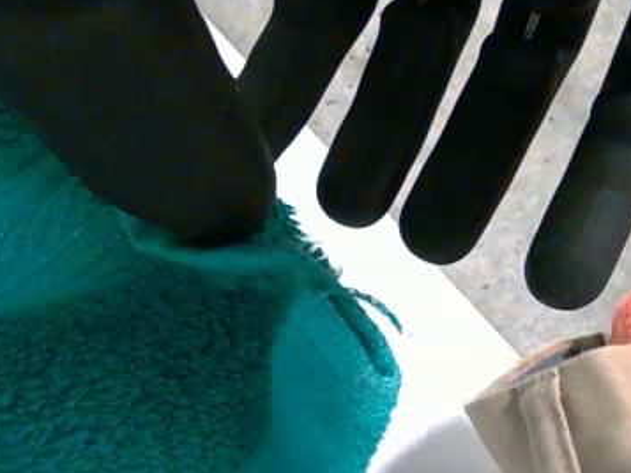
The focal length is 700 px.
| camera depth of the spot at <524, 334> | 54.8 centimetres. |
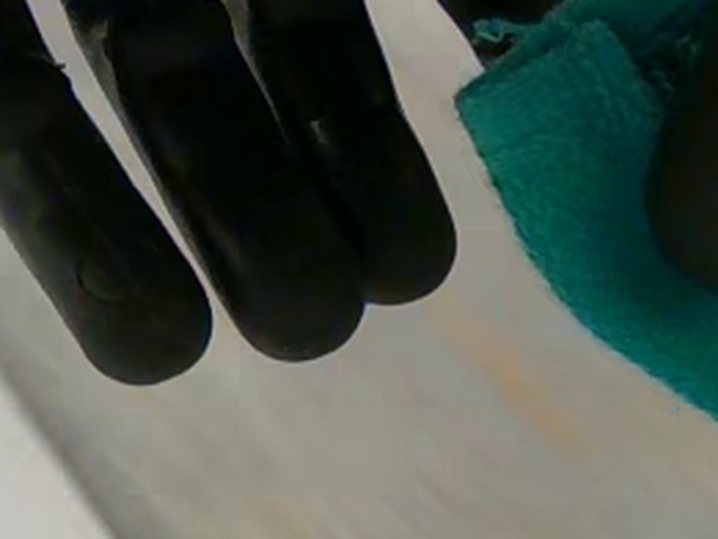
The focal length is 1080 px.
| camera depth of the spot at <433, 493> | 53.2 centimetres. |
